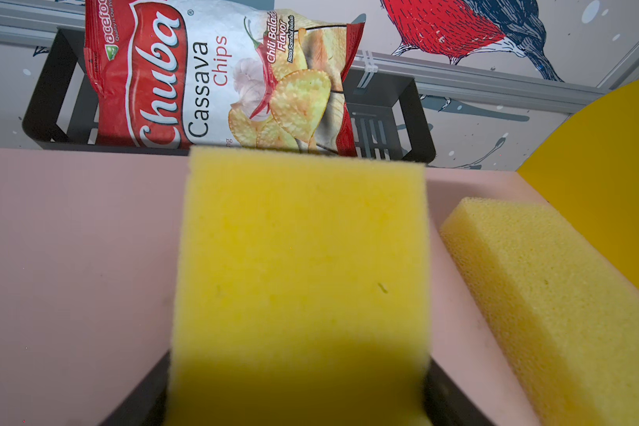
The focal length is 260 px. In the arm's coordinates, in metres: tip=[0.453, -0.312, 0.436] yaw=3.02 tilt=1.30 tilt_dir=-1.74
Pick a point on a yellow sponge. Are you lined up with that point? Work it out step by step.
Yellow sponge: pixel (582, 335)
Going straight down, the gripper lands at: (282, 356)
Gap right in the picture ≈ 0.119 m
Gap up in the picture ≈ 0.005 m
Picture right, in the arm's axes = (cos(yaw), sin(yaw)) = (cos(3.02), sin(3.02)) = (-0.993, 0.121)
Picture up, in the arm's axes = (-sin(yaw), cos(yaw)) = (-0.121, -0.993)
Move = gap right × picture right + gap up × picture up = 0.119 × (-0.993, 0.121) + 0.005 × (-0.121, -0.993) = (-0.119, 0.009) m
New position = tip + move = (0.453, -0.312) + (-0.119, 0.009) = (0.334, -0.303) m
Length of the move = √((-0.119)² + 0.009²) = 0.119 m
Lined up (within 0.02 m)? 0.119 ≥ 0.02, so no
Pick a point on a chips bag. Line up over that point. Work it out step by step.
Chips bag: pixel (205, 70)
Going straight down, the gripper lands at: (282, 356)
Gap right in the picture ≈ -0.083 m
Gap up in the picture ≈ 0.224 m
Picture right, in the arm's axes = (cos(yaw), sin(yaw)) = (cos(3.02), sin(3.02)) = (-0.993, 0.121)
Picture up, in the arm's axes = (-sin(yaw), cos(yaw)) = (-0.121, -0.993)
Move = gap right × picture right + gap up × picture up = -0.083 × (-0.993, 0.121) + 0.224 × (-0.121, -0.993) = (0.055, -0.232) m
New position = tip + move = (0.453, -0.312) + (0.055, -0.232) = (0.508, -0.544) m
Length of the move = √(0.055² + (-0.232)²) = 0.238 m
Lined up to begin with (within 0.02 m)? 0.238 ≥ 0.02, so no
